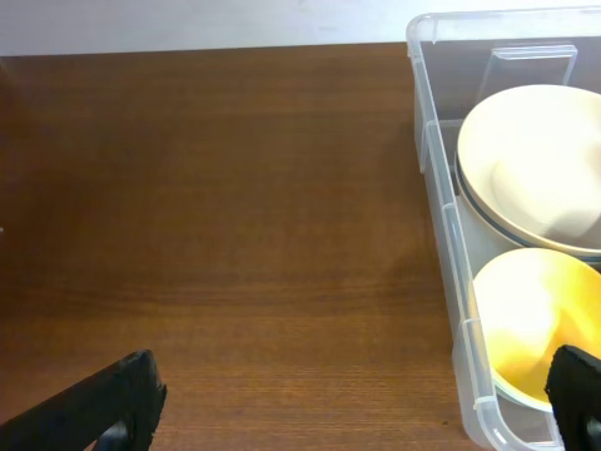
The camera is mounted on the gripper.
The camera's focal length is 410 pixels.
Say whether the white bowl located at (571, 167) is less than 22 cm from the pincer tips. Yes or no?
no
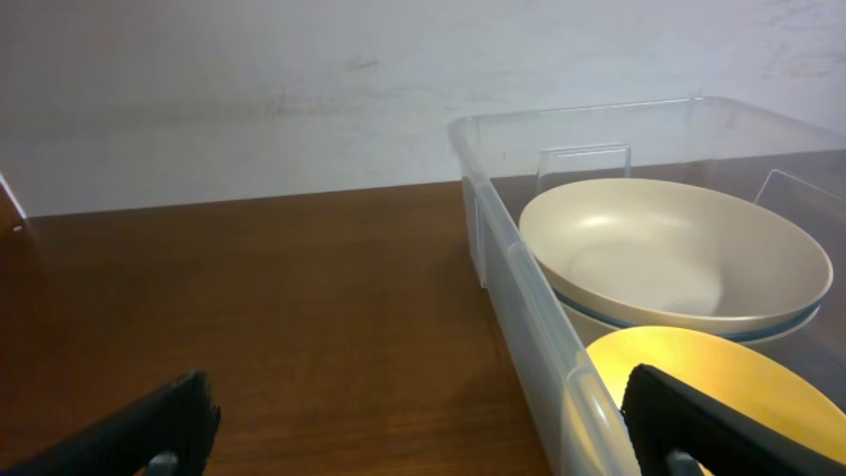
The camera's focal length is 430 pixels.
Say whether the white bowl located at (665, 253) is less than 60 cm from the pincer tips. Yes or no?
yes
